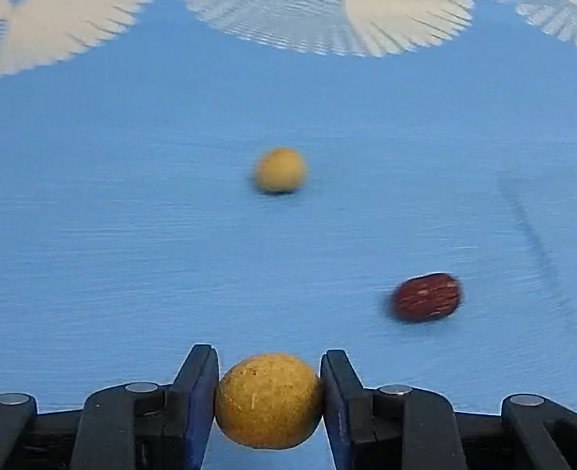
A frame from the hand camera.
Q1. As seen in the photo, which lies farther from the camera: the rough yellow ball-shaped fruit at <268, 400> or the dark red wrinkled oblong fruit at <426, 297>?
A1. the dark red wrinkled oblong fruit

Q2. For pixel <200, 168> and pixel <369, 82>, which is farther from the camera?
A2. pixel <369, 82>

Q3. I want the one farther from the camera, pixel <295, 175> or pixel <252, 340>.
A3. pixel <295, 175>

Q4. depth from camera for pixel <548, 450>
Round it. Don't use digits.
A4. eight centimetres

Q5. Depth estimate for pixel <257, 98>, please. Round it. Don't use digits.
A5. thirty-nine centimetres

